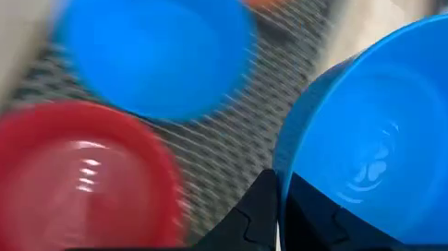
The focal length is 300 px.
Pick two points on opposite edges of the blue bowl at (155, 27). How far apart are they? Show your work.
Physical size ≈ 11.9 cm
Edges: (66, 45), (251, 45)
Size in pixels = 251 - 66 = 185 px
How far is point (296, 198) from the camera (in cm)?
8.4
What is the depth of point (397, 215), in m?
0.150
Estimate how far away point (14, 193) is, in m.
0.186
